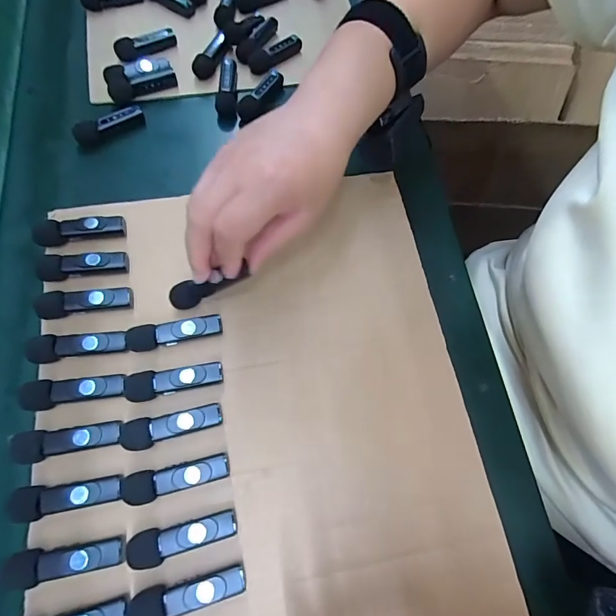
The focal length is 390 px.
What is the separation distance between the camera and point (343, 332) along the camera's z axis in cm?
29.8

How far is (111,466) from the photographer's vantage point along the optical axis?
254mm

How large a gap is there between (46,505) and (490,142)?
2.000 ft

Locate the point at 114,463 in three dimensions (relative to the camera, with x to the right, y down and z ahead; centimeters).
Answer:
(-12.5, 10.1, 25.4)

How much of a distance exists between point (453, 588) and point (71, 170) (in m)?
0.446

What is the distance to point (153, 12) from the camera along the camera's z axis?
43.2 centimetres

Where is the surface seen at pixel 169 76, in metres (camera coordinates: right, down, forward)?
(-0.138, -0.231, 0.390)

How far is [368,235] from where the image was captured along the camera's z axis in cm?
33.0

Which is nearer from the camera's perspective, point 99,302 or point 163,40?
point 99,302

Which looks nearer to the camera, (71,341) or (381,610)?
(381,610)

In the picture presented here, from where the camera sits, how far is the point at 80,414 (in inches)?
10.24

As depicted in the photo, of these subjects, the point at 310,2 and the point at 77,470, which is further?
the point at 310,2

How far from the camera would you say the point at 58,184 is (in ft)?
1.141

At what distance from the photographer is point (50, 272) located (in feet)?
0.946

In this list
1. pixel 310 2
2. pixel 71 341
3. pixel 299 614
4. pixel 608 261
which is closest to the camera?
pixel 608 261

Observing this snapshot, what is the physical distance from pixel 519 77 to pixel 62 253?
2.354ft

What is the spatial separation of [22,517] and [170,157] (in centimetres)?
30.6

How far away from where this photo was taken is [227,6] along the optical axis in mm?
426

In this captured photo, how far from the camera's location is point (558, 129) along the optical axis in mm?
510

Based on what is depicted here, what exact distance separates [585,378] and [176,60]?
463 mm

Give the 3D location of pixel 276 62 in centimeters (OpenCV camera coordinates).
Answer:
(-3.4, -26.4, 42.1)

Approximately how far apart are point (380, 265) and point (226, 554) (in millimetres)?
233

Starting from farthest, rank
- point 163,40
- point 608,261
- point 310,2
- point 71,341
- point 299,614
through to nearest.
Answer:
1. point 310,2
2. point 163,40
3. point 71,341
4. point 299,614
5. point 608,261
